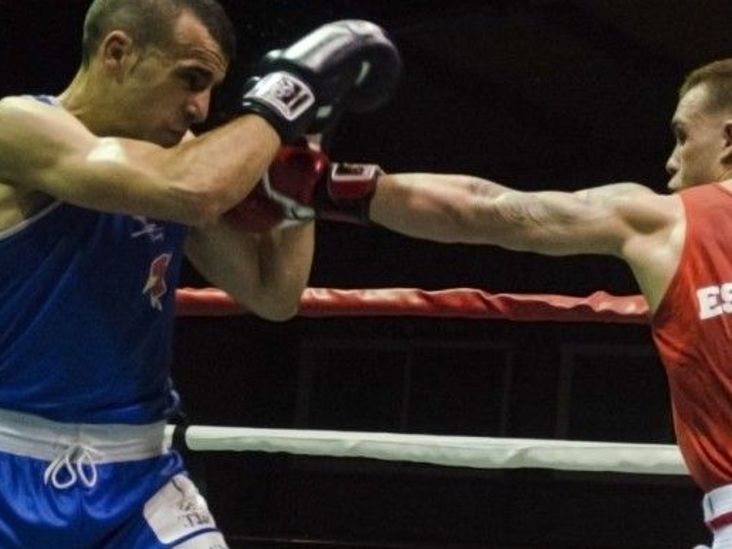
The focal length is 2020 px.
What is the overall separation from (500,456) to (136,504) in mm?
664

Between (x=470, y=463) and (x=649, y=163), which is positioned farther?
(x=649, y=163)

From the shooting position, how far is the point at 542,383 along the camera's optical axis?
1485 centimetres

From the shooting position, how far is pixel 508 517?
14.7 meters

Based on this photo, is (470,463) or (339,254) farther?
(339,254)

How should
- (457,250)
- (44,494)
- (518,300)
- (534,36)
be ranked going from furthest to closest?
(457,250) > (534,36) > (518,300) > (44,494)

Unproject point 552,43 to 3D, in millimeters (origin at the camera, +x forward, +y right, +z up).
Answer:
(12463, 1156, 1434)

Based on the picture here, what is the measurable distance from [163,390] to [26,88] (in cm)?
1011

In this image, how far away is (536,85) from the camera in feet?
44.0

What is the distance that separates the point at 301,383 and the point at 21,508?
13.5 meters

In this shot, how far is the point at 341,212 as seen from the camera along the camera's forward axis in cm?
277

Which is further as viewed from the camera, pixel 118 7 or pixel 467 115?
pixel 467 115

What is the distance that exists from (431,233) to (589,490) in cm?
1186

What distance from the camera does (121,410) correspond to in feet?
8.49

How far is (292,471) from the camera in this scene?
15656 millimetres

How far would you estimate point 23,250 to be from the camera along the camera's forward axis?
8.53 ft

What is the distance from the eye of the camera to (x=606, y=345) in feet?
47.8

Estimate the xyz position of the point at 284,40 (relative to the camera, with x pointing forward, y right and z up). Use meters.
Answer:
(11.46, -0.46, 1.33)

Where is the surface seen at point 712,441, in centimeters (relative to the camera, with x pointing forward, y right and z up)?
(261, 45, -22)

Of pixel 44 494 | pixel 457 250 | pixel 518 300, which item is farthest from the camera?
pixel 457 250

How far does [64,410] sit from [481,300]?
2.53ft

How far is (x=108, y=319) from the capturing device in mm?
2587

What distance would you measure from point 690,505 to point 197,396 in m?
4.49
